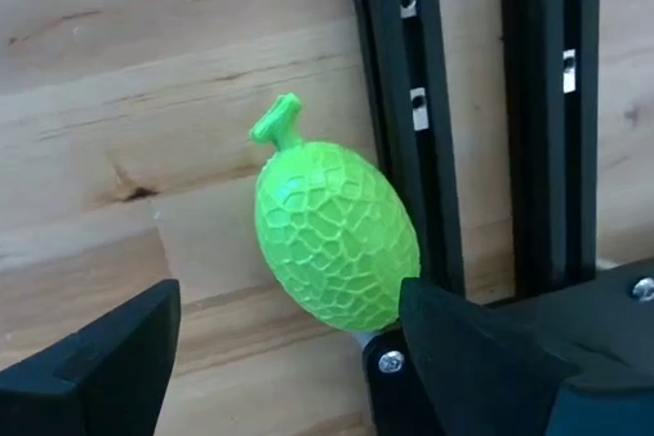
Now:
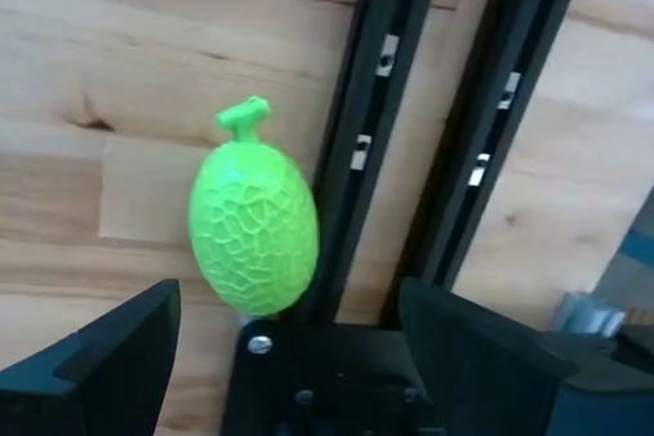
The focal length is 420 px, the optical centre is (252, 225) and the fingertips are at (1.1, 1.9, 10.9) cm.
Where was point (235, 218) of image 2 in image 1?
[309, 230]
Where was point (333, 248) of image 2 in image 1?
[431, 225]
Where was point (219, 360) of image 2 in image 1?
[352, 394]
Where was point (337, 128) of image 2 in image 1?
[381, 95]
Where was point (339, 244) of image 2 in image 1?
[438, 219]
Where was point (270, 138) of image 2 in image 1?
[315, 133]
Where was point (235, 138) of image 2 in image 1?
[278, 148]
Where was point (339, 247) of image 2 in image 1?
[439, 222]
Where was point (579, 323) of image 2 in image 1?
out of view
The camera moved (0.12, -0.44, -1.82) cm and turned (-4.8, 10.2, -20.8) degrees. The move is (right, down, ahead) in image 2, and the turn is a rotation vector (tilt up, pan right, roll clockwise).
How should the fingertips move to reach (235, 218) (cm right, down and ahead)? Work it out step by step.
Match in image 1: (309, 230)
Lens distortion: small
Without the rotation = (309, 230) rotated by (4.8, -10.2, 20.8) degrees = (236, 202)
Parallax in y = 202 − 218 = -16 px
Pixels from centre = 202 − 225 = -23 px
Depth = (focal length × move down − pixels from centre × move ahead) ÷ parallax = (420 × (-0.44) − (-23) × (-1.82)) ÷ (-16) = (-184.8 − 41.86) ÷ (-16) = -226.66 ÷ (-16) = 14.2 cm
Right of the camera = (x − centre x) × depth ÷ focal length = (235 − 252) × 14.2 ÷ 420 = -0.6 cm
Down from the camera = (y − centre y) × depth ÷ focal length = (218 − 225) × 14.2 ÷ 420 = -0.2 cm
Offset = (right, down, depth) − fingertips = (-0.6, -0.2, 14.2) − (1.1, 1.9, 10.9) = (-1.7, -2.1, 3.3) cm
Between the fingers? no
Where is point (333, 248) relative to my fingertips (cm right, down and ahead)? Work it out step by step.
Match in image 1: (431, 225)
Lens distortion: small, but there's too little parallax to triangulate reliably
Depth ≈ 18.0 cm
Right of the camera = (x − centre x) × depth ÷ focal length = (333 − 252) × 18.0 ÷ 420 = 3.5 cm
Down from the camera = (y − centre y) × depth ÷ focal length = (248 − 225) × 18.0 ÷ 420 = 1.0 cm
Offset = (right, down, depth) − fingertips = (3.5, 1.0, 18.0) − (1.1, 1.9, 10.9) = (2.4, -0.9, 7.1) cm
Between the fingers? no
